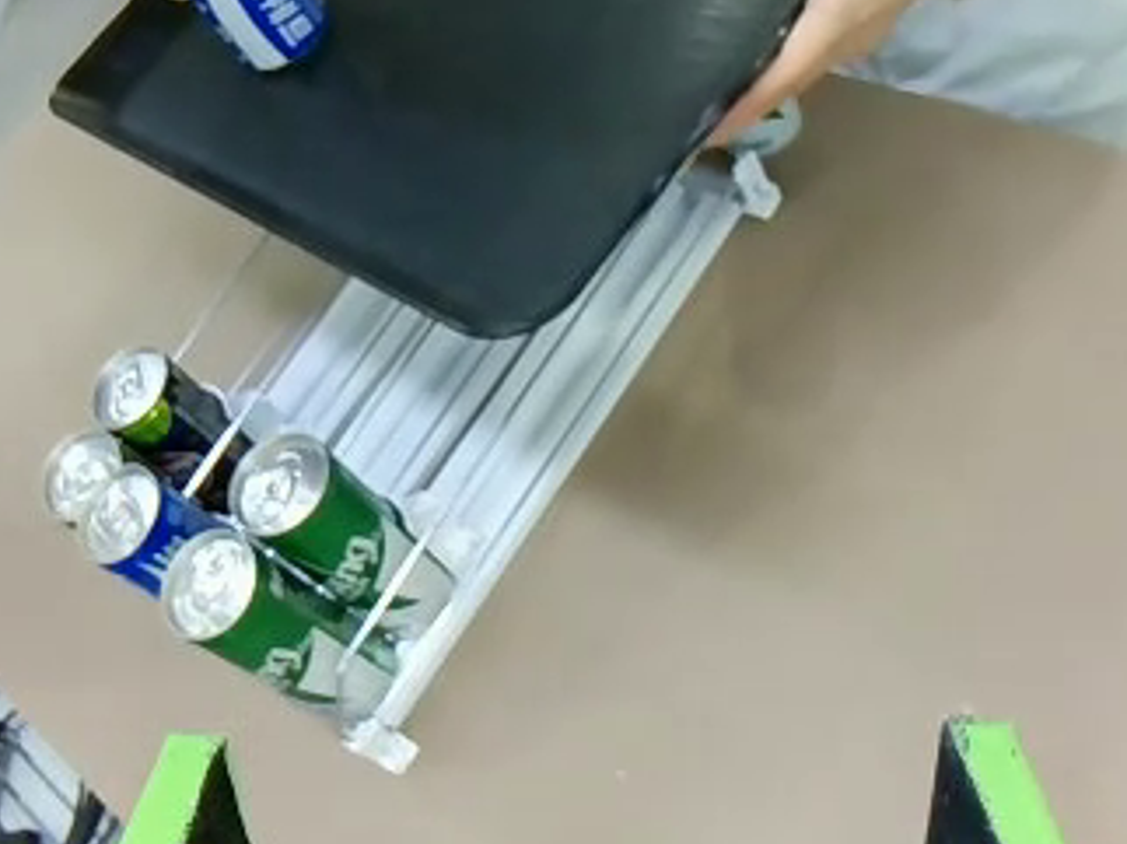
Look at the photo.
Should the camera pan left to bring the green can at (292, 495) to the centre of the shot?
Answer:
Yes
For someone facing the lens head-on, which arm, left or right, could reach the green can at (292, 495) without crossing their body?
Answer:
Right
